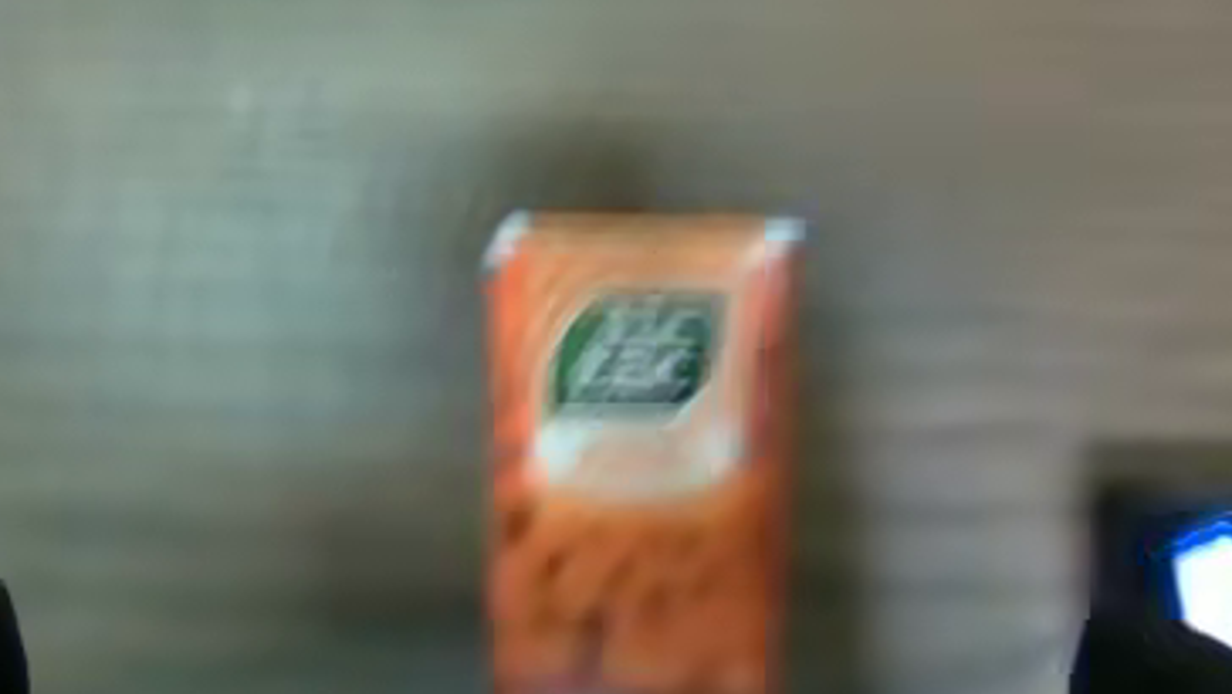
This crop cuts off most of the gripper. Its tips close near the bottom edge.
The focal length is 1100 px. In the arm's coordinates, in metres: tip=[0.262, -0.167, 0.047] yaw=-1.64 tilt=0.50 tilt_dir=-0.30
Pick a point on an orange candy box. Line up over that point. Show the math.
Orange candy box: at (641, 468)
Spot straight below the gripper: (511, 577)
Gap right in the picture ≈ 0.015 m
Gap up in the picture ≈ 0.013 m
Picture right, in the arm's axes = (cos(yaw), sin(yaw)) = (cos(-1.64), sin(-1.64)) = (-0.069, -0.998)
Picture up, in the arm's axes = (-sin(yaw), cos(yaw)) = (0.998, -0.069)
Move = gap right × picture right + gap up × picture up = 0.015 × (-0.069, -0.998) + 0.013 × (0.998, -0.069) = (0.012, -0.016) m
Goal = tip + move = (0.262, -0.167) + (0.012, -0.016) = (0.274, -0.183) m
Length of the move = √(0.012² + (-0.016)²) = 0.02000 m
Lined up before the move (within 0.02 m)? 0.02000 ≥ 0.02, so no
